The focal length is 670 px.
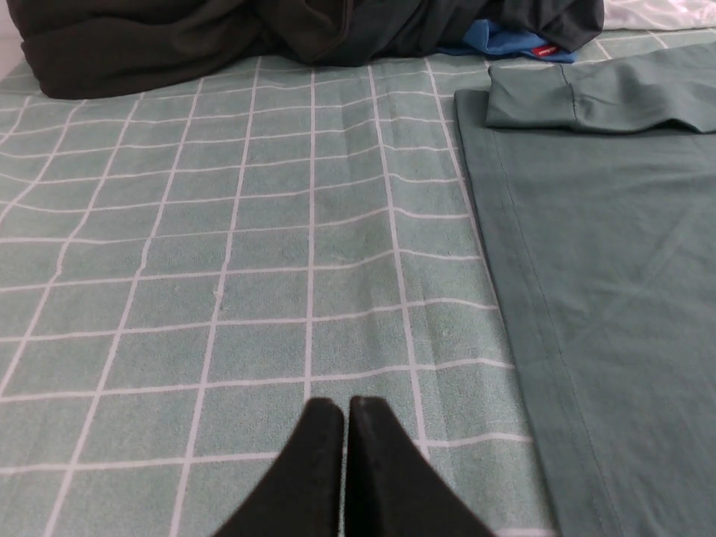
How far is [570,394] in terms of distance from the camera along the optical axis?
0.931ft

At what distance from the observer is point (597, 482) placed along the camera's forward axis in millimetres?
251

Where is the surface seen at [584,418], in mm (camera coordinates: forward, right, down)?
(274, 91, 60)

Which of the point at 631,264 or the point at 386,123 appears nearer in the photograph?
the point at 631,264

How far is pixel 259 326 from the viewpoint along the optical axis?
329mm

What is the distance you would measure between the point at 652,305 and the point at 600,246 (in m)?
0.048

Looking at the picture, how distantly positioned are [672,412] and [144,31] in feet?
1.530

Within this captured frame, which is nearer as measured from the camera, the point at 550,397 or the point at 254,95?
the point at 550,397

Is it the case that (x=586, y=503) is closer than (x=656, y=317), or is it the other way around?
(x=586, y=503)

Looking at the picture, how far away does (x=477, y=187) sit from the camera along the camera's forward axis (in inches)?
16.22

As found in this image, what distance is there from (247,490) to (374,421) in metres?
0.172

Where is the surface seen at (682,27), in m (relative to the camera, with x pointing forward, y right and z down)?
(0.583, 0.273, -0.203)

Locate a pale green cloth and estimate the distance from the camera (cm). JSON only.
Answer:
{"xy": [149, 283], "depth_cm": 36.0}

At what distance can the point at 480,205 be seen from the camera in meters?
0.397

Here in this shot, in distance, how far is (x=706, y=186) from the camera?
0.397 m

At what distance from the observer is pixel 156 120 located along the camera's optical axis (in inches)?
20.38

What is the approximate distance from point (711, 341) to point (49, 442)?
289mm

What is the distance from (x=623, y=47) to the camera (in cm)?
56.2
